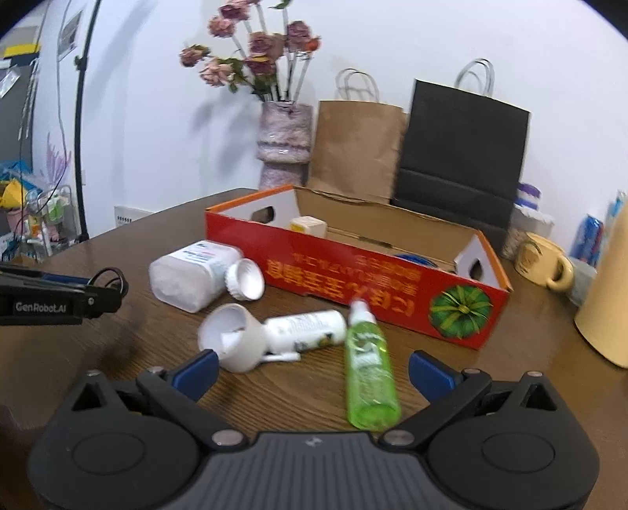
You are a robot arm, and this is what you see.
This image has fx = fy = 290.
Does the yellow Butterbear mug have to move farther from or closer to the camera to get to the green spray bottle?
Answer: Closer.
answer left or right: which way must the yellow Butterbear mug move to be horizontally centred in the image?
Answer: Left.
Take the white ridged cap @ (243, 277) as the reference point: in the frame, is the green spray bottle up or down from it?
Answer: Down.
